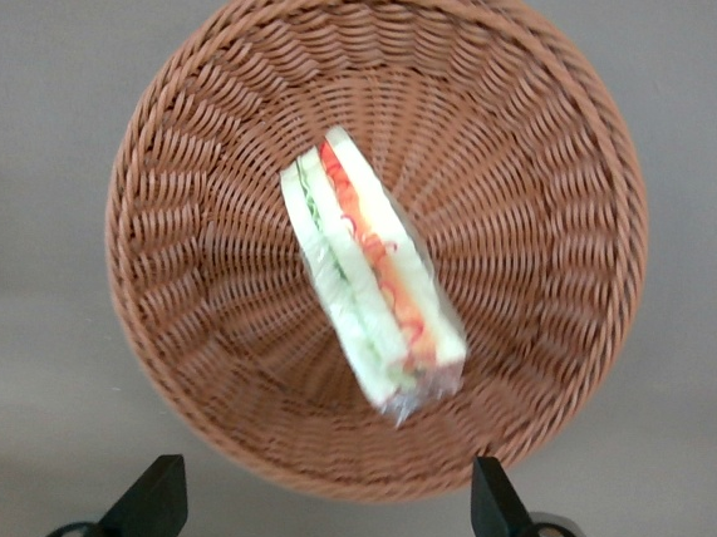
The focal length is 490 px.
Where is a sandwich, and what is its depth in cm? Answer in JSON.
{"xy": [372, 286], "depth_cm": 21.7}
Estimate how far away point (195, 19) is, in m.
0.282
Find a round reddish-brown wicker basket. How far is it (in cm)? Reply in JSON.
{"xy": [202, 188], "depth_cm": 29.4}
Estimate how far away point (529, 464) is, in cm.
35.3
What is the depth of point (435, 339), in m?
0.207
